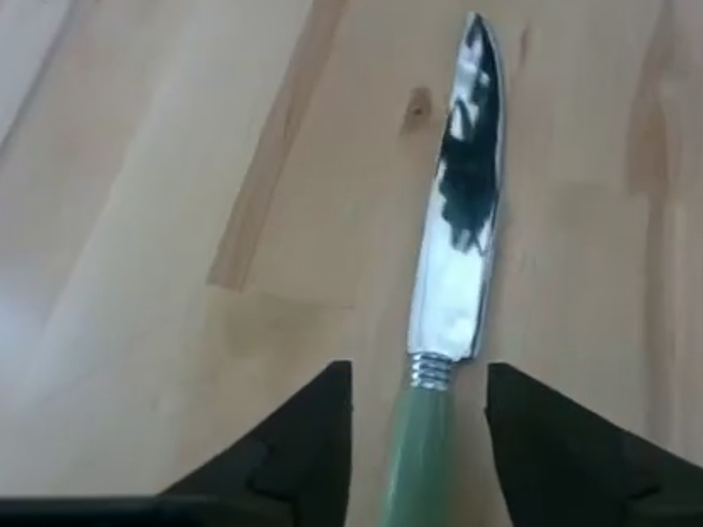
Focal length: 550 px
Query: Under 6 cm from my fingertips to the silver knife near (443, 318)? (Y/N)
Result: Y
